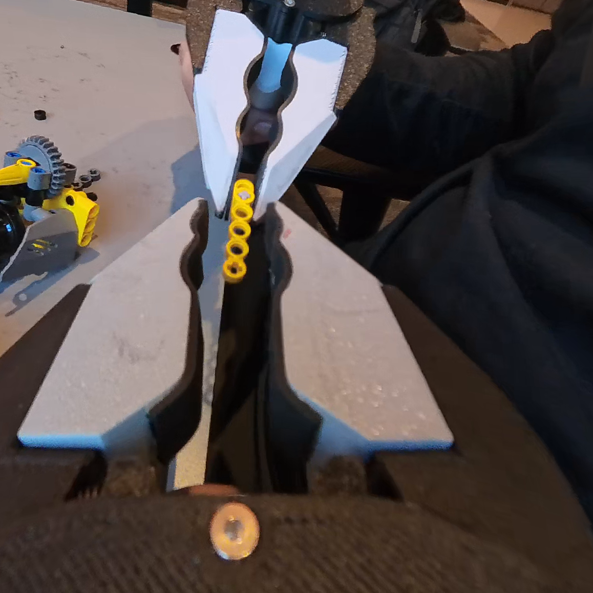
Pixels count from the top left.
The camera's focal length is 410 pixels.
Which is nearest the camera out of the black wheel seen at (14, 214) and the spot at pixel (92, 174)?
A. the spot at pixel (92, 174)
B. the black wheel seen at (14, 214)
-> B
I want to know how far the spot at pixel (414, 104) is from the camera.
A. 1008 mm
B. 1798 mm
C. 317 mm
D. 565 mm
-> C
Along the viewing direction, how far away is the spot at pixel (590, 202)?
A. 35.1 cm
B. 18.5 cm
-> B
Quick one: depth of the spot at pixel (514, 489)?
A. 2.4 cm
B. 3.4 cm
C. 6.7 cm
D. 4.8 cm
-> C
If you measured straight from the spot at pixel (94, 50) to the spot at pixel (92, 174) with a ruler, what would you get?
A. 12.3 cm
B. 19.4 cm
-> B
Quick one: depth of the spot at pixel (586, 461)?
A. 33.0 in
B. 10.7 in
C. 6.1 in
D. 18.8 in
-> C
